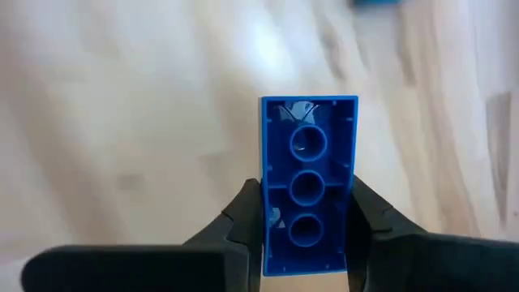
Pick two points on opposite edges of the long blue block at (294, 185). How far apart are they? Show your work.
True size: about 2.9 cm
Edges: (262, 185), (351, 185)
Size in the image = 351 - 262 = 89 px
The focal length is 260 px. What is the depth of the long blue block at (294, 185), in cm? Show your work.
Distance = focal length * true size / size in the image = 260 * 2.9 / 89 = 8.5 cm
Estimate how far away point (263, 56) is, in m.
0.169
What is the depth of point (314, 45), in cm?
16.9
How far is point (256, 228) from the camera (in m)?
0.076
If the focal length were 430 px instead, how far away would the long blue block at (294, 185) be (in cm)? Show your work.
Distance = focal length * true size / size in the image = 430 * 2.9 / 89 = 14.0 cm
